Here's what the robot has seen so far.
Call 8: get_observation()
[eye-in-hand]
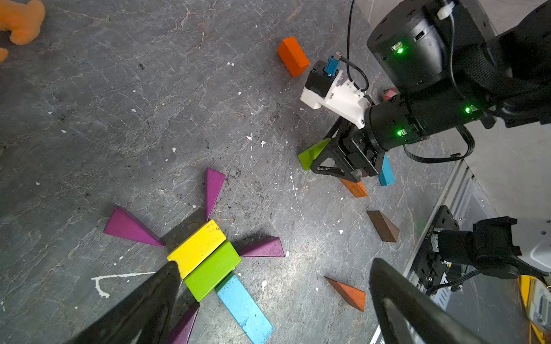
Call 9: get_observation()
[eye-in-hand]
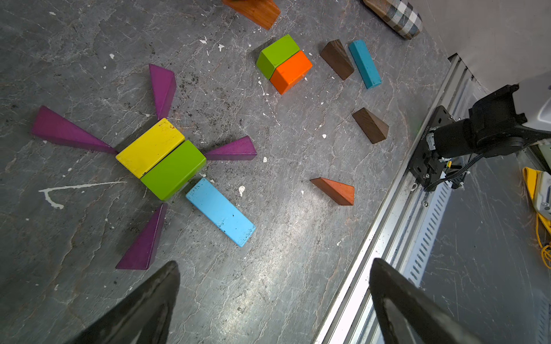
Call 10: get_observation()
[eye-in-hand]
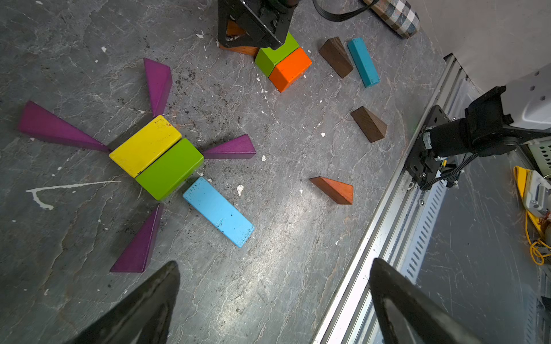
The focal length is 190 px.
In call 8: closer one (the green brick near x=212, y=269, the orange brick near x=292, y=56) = the green brick
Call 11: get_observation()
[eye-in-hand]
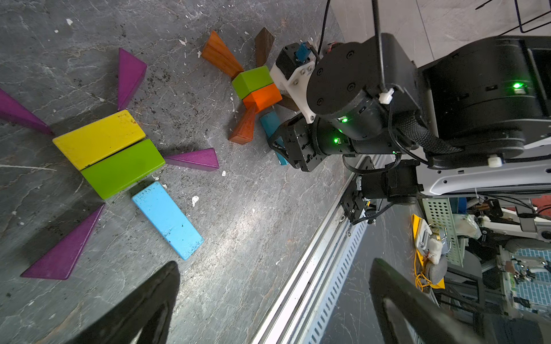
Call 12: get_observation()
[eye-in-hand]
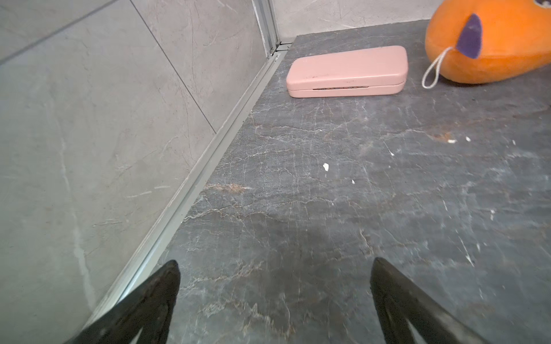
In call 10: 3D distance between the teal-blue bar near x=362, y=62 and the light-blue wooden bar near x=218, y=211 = 35.5 centimeters
